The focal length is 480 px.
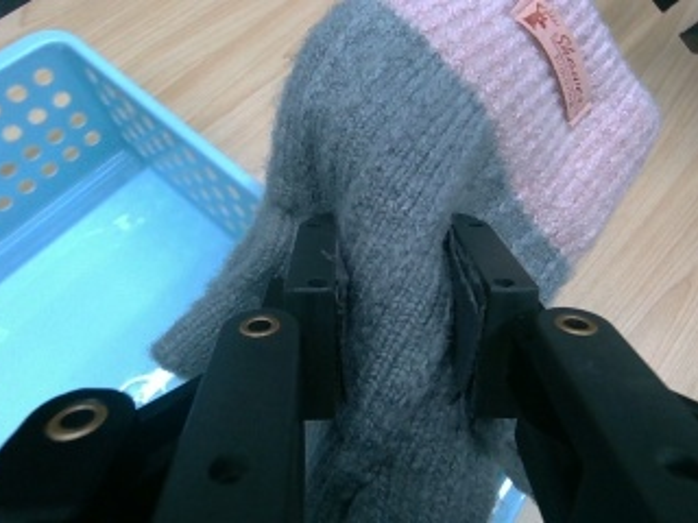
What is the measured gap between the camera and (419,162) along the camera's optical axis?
0.096m

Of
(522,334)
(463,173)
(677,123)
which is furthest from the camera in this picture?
(677,123)

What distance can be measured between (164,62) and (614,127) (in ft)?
1.042

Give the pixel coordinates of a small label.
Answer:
(566, 57)

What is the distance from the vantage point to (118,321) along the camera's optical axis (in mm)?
261

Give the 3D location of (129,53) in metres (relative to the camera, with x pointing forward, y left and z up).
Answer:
(0.346, 0.159, 0.151)

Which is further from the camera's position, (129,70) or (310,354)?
(129,70)

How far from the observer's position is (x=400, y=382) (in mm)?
93

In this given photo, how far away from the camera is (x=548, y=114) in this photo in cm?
11.1

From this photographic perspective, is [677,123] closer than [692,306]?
No

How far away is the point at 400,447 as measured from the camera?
3.72 inches

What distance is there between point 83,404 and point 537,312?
6.9 cm

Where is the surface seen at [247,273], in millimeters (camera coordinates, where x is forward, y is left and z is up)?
(115, 24, -3)

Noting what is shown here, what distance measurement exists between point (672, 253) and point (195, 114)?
1.039ft

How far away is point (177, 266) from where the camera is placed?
274 millimetres

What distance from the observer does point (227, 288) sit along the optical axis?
0.378 feet

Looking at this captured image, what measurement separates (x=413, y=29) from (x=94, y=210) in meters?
0.255

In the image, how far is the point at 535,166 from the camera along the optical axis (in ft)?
0.370
